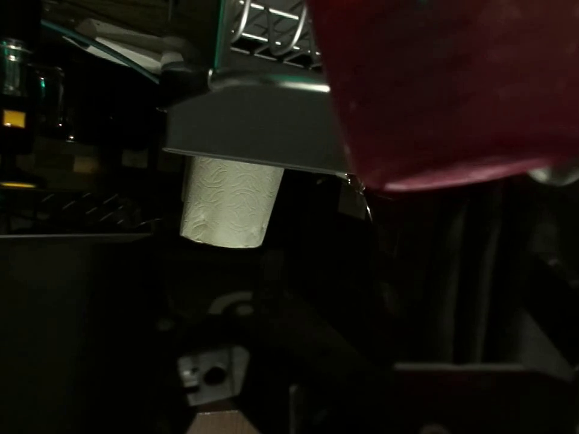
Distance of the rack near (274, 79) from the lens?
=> 16cm.
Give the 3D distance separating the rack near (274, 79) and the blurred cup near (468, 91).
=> 9cm.
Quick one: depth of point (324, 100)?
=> 49cm.
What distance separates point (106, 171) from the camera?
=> 156cm.
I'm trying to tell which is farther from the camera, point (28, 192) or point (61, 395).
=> Point (61, 395).
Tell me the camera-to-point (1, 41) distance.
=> 25cm.
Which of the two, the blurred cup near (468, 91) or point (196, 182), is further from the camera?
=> Point (196, 182).
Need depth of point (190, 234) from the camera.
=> 66cm.
